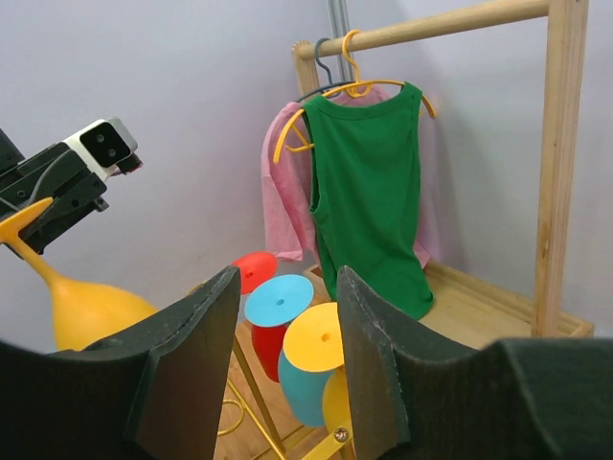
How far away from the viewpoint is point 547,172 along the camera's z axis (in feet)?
1.461

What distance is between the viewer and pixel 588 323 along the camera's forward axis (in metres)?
0.629

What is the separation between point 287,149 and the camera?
641mm

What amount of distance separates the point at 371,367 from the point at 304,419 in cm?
38.7

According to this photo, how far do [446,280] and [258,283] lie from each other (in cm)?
59.0

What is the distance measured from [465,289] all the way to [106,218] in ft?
2.588

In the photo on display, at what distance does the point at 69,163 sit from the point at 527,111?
68.2 cm

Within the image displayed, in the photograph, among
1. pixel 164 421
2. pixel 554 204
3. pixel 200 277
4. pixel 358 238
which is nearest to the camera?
pixel 164 421

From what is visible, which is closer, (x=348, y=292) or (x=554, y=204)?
(x=348, y=292)

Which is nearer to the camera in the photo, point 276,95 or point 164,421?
point 164,421

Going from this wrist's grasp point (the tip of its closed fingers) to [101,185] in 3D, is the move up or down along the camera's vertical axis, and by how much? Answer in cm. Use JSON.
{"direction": "up", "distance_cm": 6.2}

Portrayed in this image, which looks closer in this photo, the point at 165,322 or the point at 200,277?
the point at 165,322

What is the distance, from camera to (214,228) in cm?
89.6

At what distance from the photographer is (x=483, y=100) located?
0.690 metres

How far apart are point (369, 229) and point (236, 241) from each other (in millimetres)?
346

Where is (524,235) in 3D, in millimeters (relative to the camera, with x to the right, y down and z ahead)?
(434, 15, 726)

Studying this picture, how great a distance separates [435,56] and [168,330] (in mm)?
808

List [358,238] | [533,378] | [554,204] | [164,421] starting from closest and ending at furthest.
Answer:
[533,378], [164,421], [554,204], [358,238]

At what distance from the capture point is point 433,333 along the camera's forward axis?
0.083 meters

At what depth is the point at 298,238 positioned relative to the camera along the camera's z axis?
0.752 meters

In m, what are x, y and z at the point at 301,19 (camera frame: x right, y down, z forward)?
(-0.005, -0.485, 0.864)

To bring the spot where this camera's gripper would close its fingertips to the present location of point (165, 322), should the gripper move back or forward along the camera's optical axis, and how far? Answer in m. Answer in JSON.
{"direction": "back", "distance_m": 0.060}

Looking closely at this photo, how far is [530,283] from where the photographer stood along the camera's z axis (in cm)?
75.7

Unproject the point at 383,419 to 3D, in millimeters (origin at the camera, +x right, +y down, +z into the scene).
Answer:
(15, 35, 68)

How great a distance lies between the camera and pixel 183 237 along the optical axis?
864mm

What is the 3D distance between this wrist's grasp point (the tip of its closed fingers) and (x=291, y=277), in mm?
263

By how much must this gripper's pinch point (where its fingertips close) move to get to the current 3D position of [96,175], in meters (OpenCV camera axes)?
(-0.202, -0.072, 0.223)
